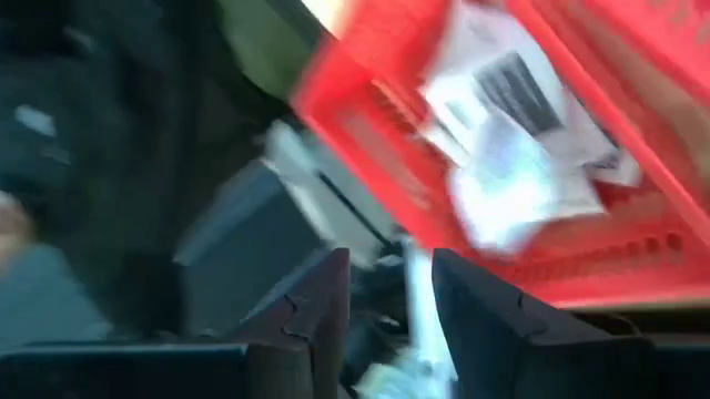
How far into the scene is point 533,224, counting from the camera? Report lengths in cm. Reply in plain English.
The depth of point 533,224 is 19.3 cm.
Need the closer of point 685,21 and point 428,161 to the camera. Reply in plain English.
From the camera's viewpoint, the closer of point 685,21 and point 428,161 is point 685,21.
What's the distance from my viewpoint to point 316,307? Report lengths in cm. Reply in plain English.
From the viewpoint of this photo, point 316,307 is 6.8 cm away.
